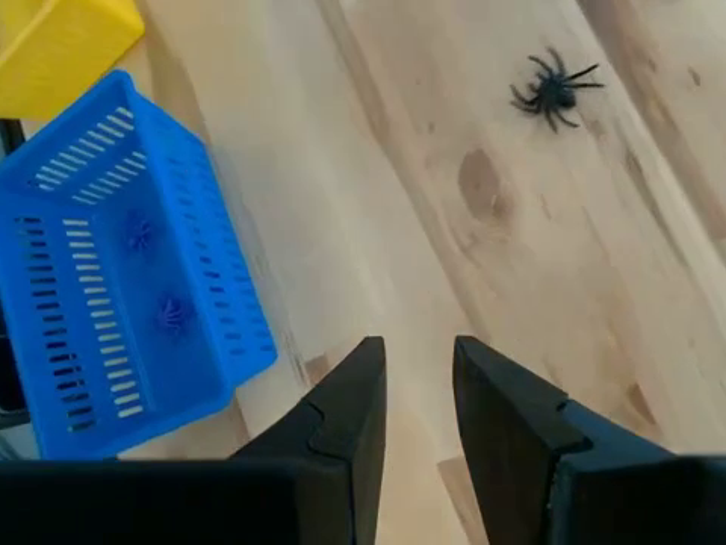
please estimate depth for point (395, 133)
Round it.
That's 22 centimeters.
What distance is there between point (108, 264) and point (419, 439)? Round it.
It comes to 20 centimeters.
Estimate how far from the lens point (108, 264) is. Round it.
I'd estimate 29 centimeters.
Not the pixel distance, the real one: how far is point (209, 23) from point (395, 133)? Round it.
It comes to 13 centimeters.
How far back from the lens is point (366, 43)? Round it.
23 centimeters or so.
How far away from the viewer does point (209, 23) sit? Round it.
The camera is 27 centimeters from point (209, 23).
Depth to point (419, 439), please. Round it.
Somewhere near 22 centimeters.
Estimate the distance from the camera to point (386, 318). Round it.
Maybe 22 centimeters.
